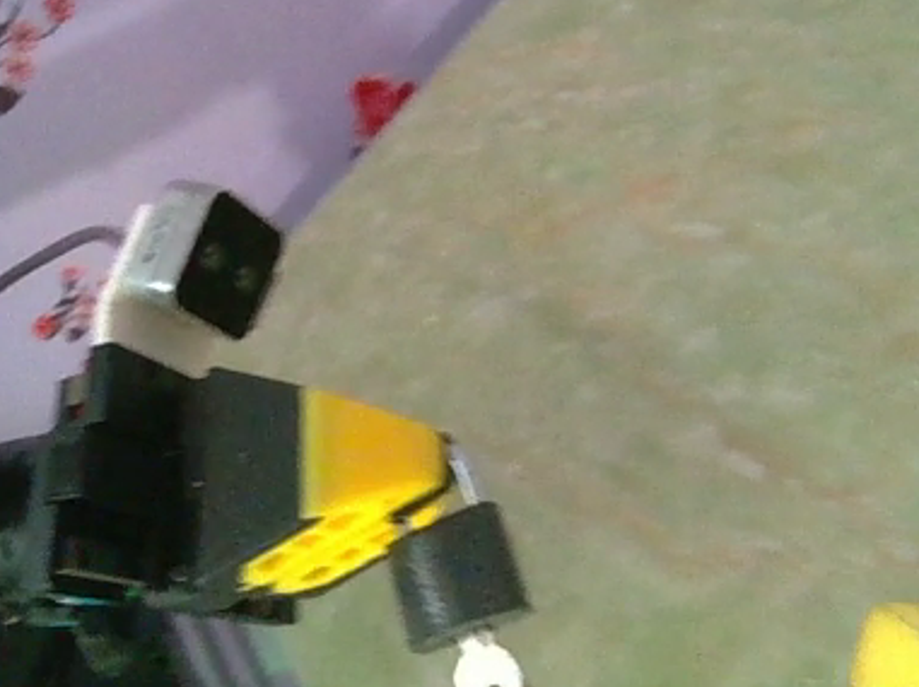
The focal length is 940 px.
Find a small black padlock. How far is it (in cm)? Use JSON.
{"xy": [457, 574], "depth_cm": 23.0}
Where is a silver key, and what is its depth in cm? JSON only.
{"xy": [490, 678], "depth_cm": 22.0}
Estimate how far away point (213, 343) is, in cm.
30.4
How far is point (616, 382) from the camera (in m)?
0.402
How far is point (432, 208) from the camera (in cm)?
57.6
